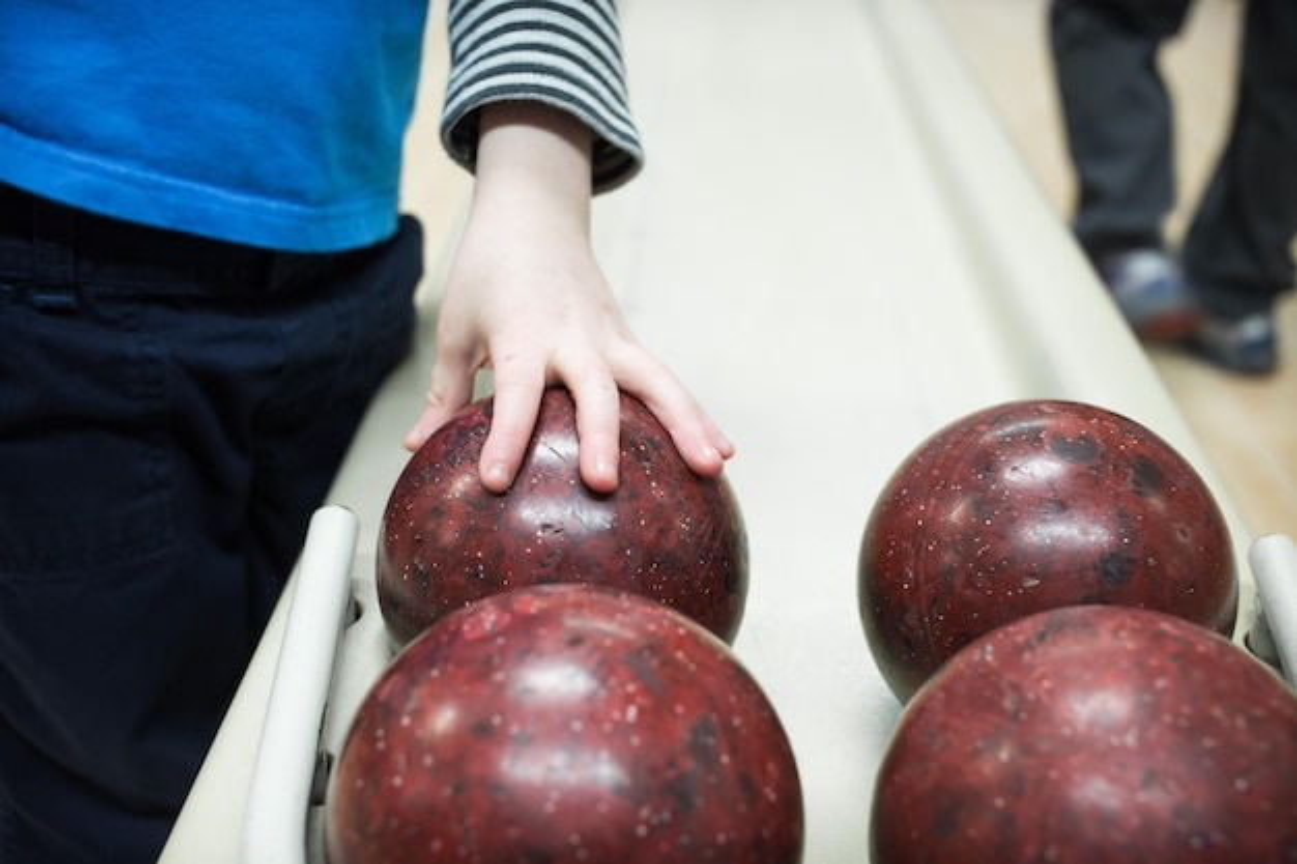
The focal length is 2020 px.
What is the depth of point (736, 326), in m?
1.11
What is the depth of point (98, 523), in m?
0.93
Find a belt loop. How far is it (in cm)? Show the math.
Location: (52, 253)
Edge pixels: (50, 202), (56, 307)
Span in the image = sqrt((56 - 50)^2 + (307 - 202)^2) = 105 px
Physical span: about 4.7 cm
Distance = focal length * physical span / span in the image = 2020 * 4.7 / 105 = 90.4 cm
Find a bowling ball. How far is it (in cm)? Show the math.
Location: (1036, 533)
Edge pixels: (858, 566), (1215, 500)
Span in the image = sqrt((1215 - 858)^2 + (566 - 500)^2) = 363 px
Physical span: about 13.1 cm
Distance = focal length * physical span / span in the image = 2020 * 13.1 / 363 = 72.9 cm
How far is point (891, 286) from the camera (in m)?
1.15
